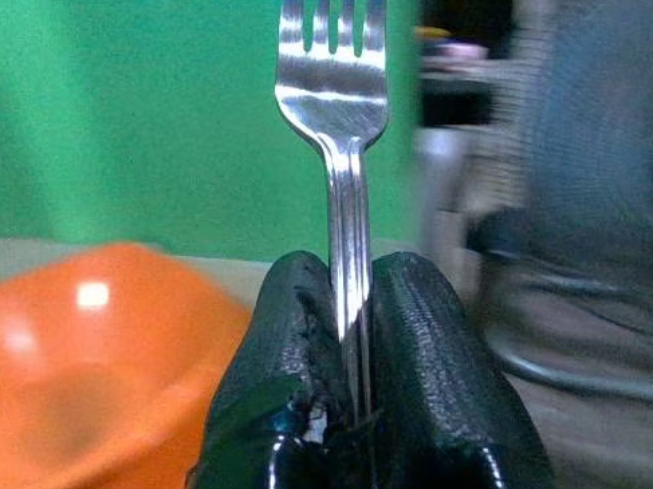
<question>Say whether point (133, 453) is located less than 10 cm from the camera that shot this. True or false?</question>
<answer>false</answer>
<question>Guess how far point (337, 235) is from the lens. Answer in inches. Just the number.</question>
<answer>3.9</answer>
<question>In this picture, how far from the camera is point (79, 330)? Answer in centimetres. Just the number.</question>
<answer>32.9</answer>
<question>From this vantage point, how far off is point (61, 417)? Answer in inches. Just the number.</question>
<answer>11.4</answer>
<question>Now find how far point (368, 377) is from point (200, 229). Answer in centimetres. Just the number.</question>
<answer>37.5</answer>
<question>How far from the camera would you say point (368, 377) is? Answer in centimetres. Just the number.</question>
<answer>7.9</answer>
